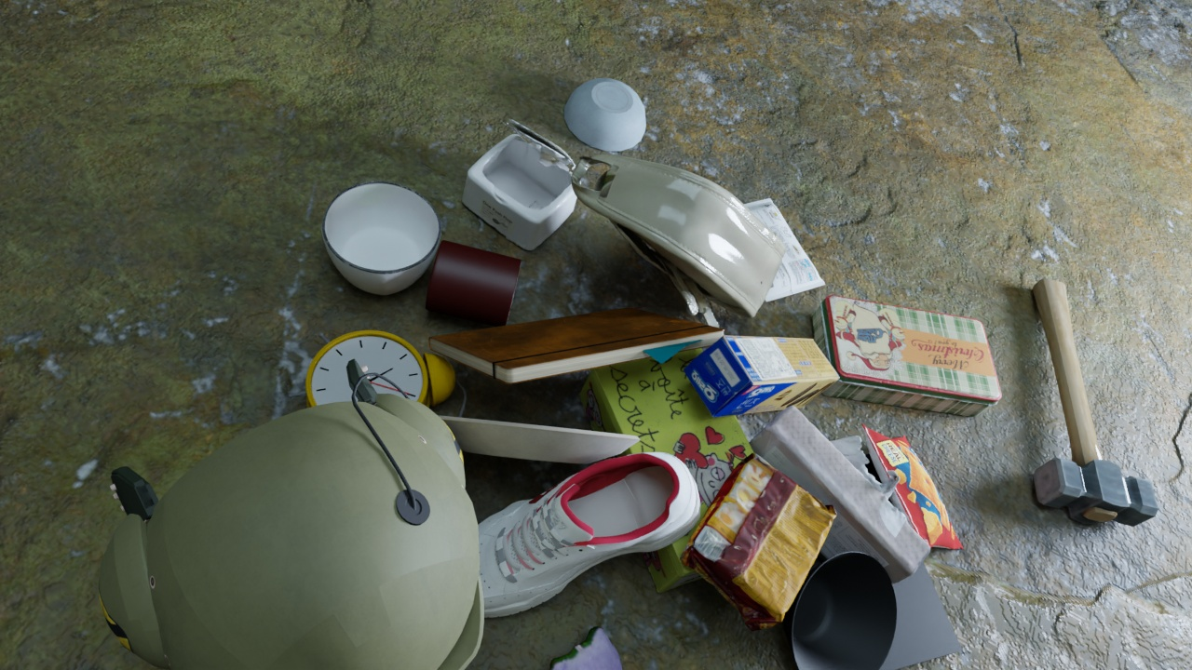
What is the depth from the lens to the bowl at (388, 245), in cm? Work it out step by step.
Opposite edges: (323, 239), (440, 239)
Real size parallel to the image plane ≈ 11.9 cm
Size in the image = 440 - 323 = 117 px
Focal length ≈ 850 px
Depth = focal length × real size / size in the image = 850 × 11.9 / 117 = 86.5 cm
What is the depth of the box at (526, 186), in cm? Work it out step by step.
Opposite edges: (481, 156), (566, 220)
Real size parallel to the image plane ≈ 11.6 cm
Size in the image = √((566 - 481)² + (220 - 156)²) = 106 px
Depth = focal length × real size / size in the image = 850 × 11.6 / 106 = 93.0 cm
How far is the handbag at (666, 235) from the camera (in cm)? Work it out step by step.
Opposite edges: (596, 154), (755, 316)
Real size parallel to the image plane ≈ 23.4 cm
Size in the image = √((755 - 596)² + (316 - 154)²) = 227 px
Depth = focal length × real size / size in the image = 850 × 23.4 / 227 = 87.6 cm
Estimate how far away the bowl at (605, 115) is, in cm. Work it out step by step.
Opposite edges: (563, 115), (645, 115)
Real size parallel to the image plane ≈ 10.2 cm
Size in the image = 645 - 563 = 82 px
Depth = focal length × real size / size in the image = 850 × 10.2 / 82 = 105.7 cm
